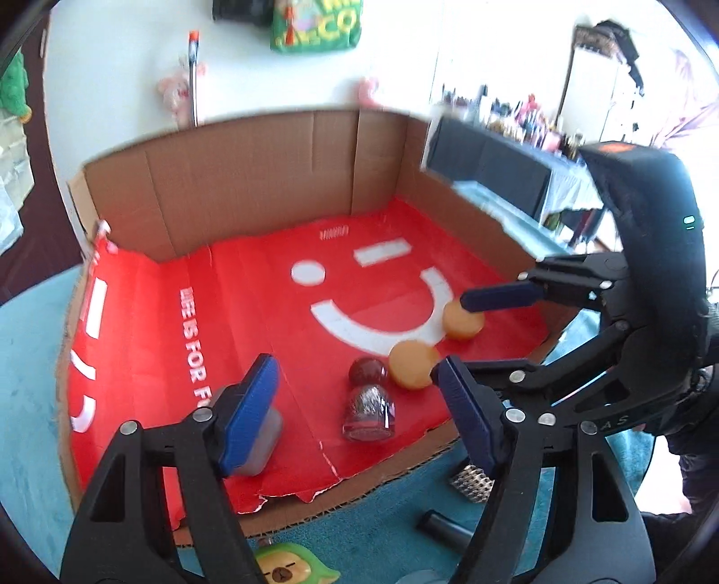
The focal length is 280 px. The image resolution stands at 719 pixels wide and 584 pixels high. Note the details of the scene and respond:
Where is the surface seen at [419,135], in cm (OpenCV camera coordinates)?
(7.1, -17.3, 27.9)

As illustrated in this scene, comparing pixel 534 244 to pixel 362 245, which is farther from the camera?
pixel 534 244

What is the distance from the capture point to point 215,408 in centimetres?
7.6

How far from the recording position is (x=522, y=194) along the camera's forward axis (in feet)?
2.996

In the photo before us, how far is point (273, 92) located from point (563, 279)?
111.2 cm

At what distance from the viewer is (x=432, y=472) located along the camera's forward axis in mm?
144

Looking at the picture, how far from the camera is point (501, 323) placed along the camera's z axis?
0.758ft

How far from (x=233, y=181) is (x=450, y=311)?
233mm

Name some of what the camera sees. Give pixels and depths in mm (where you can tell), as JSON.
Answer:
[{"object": "metal grater", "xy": [470, 483], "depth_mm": 123}, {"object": "grey case", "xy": [259, 443]}, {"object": "cardboard box", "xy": [252, 310], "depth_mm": 217}, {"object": "small glittery bottle", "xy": [369, 411], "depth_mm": 147}, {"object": "black tube", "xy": [438, 526]}, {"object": "teal cloth", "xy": [27, 360]}]

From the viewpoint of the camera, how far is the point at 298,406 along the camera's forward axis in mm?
165

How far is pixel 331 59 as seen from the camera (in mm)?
821

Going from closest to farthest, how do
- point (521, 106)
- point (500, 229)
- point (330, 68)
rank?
point (500, 229) → point (330, 68) → point (521, 106)

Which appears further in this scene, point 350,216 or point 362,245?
point 350,216

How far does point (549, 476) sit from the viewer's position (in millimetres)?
133

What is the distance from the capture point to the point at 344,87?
0.931 m

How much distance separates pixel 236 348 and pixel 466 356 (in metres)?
0.180

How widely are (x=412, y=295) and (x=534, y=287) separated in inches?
4.67

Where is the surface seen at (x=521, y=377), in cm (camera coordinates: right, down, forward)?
(7.2, 4.0, 10.3)
